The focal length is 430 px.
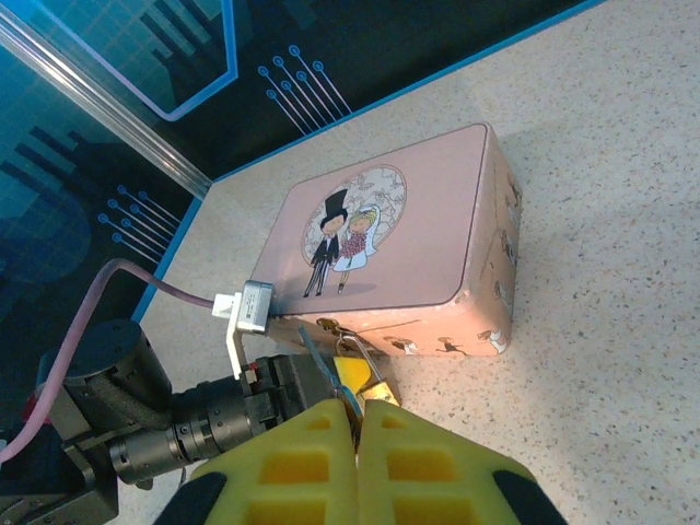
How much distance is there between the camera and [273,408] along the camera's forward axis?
30.0cm

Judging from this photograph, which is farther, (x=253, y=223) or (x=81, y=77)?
(x=81, y=77)

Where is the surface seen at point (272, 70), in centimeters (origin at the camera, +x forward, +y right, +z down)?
(71.1, -13.1, -32.8)

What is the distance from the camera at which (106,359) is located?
26.1cm

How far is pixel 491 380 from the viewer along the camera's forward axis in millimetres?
321

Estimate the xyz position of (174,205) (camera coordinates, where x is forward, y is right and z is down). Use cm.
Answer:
(94.1, -39.1, -13.7)

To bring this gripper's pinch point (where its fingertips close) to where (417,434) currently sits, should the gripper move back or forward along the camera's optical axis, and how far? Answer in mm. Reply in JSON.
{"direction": "back", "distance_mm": 18}

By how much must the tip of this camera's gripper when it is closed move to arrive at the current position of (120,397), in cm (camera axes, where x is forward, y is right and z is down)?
(17.1, -14.5, 4.6)

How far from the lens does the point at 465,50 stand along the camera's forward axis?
0.61 m

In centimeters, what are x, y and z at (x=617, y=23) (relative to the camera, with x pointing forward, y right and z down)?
(45.2, 28.4, -26.0)

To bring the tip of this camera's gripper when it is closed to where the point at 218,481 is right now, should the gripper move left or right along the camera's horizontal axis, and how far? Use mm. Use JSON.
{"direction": "left", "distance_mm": 21}

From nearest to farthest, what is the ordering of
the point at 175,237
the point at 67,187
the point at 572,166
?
the point at 572,166 → the point at 67,187 → the point at 175,237

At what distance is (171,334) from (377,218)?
45.0cm

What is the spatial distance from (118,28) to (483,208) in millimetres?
724

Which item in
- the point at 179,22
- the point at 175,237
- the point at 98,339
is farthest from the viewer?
the point at 175,237

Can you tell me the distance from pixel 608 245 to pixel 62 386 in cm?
38.7

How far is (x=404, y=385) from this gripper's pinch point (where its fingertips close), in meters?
0.28

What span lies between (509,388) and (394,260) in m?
0.12

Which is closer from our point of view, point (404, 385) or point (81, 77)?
point (404, 385)

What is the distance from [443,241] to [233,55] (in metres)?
0.58

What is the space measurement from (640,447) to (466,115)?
403 mm

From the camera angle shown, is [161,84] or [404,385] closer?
[404,385]

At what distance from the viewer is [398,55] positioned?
0.64 metres

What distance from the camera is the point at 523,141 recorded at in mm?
438

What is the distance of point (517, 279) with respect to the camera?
355 mm

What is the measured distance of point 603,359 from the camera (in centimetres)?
28.3

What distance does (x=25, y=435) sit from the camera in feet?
0.82
